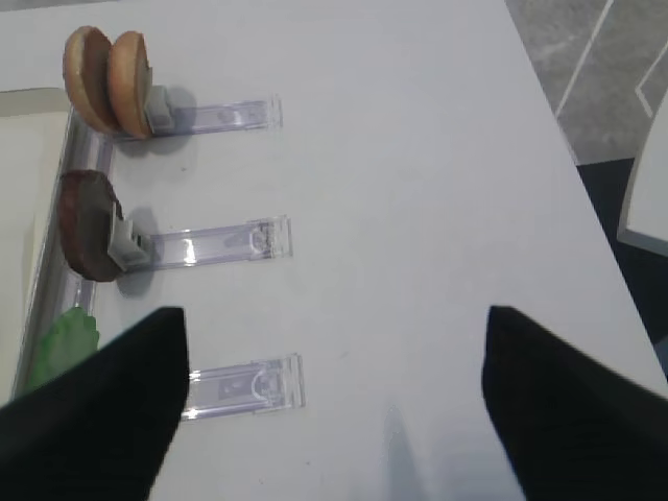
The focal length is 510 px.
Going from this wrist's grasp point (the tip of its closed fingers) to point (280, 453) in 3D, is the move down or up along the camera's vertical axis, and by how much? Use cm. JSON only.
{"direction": "down", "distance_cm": 12.9}

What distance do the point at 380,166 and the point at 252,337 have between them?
20.2 centimetres

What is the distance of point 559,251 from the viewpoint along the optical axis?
0.44 meters

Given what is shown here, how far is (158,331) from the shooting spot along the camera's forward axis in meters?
0.10

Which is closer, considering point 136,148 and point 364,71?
point 136,148

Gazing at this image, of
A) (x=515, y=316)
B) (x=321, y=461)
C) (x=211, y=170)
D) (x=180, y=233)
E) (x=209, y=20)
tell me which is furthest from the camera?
(x=209, y=20)

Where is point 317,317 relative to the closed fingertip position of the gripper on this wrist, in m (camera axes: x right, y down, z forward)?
(-0.015, 0.042, 0.289)

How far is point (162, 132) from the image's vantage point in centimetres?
51.1

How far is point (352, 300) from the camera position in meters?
0.42

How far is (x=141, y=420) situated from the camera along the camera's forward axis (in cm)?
9.6

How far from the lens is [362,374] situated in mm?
388

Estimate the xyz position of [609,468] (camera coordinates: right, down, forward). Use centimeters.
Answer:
(3.8, 3.2, 7.1)

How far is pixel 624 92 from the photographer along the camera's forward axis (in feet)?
5.27

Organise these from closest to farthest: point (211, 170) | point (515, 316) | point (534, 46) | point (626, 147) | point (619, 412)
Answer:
1. point (619, 412)
2. point (515, 316)
3. point (211, 170)
4. point (626, 147)
5. point (534, 46)

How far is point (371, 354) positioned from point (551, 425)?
0.31 m

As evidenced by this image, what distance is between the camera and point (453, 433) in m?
0.37

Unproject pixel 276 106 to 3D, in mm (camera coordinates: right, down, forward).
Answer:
(-63, -133, 529)

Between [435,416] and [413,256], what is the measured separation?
5.21 inches

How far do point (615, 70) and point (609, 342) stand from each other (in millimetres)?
1558

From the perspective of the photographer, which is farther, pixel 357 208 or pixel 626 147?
pixel 626 147

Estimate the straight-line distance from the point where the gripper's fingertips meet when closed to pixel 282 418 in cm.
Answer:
27.6

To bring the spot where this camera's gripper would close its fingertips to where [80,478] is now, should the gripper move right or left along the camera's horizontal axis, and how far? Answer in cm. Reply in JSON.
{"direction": "left", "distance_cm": 3.6}

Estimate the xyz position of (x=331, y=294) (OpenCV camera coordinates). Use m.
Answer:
(-0.005, 0.050, 0.422)

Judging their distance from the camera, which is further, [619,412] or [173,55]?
[173,55]

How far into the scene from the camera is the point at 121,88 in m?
0.43

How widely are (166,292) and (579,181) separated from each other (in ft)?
1.26

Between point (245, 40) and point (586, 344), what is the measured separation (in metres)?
0.46
